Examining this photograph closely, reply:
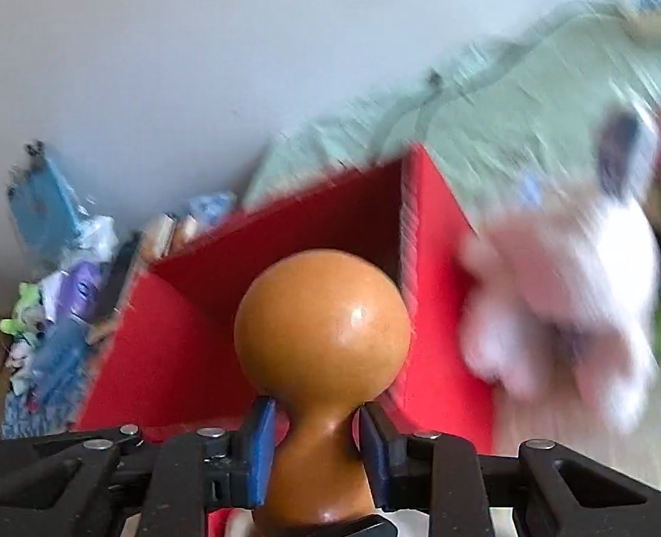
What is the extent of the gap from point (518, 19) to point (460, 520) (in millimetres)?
612

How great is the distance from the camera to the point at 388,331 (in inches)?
4.83

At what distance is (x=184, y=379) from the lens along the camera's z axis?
1.352 ft

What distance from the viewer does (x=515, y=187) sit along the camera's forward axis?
403 mm

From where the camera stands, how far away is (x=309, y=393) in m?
0.12

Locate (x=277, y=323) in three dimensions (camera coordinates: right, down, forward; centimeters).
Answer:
(-1.2, 1.3, 11.7)

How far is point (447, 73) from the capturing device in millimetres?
577

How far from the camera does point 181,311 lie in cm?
43.5

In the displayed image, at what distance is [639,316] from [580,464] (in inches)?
6.33

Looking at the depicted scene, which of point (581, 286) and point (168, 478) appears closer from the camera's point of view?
point (168, 478)

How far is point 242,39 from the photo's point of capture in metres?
0.64

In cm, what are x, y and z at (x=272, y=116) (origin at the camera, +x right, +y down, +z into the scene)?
(-8.4, -22.3, 73.1)

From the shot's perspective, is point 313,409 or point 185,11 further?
point 185,11

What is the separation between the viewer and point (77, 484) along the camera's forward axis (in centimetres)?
6.8

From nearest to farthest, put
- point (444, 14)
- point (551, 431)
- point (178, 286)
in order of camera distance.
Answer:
point (551, 431) < point (178, 286) < point (444, 14)

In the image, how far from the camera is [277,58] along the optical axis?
0.65 metres

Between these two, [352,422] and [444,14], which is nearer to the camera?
[352,422]

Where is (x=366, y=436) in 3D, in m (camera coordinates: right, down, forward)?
(0.008, 0.036, 0.108)

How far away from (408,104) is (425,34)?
0.10m

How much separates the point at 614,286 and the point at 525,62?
382 mm

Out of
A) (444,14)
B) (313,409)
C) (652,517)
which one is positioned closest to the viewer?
(652,517)

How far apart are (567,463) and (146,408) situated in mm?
360

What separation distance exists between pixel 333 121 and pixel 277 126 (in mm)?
108
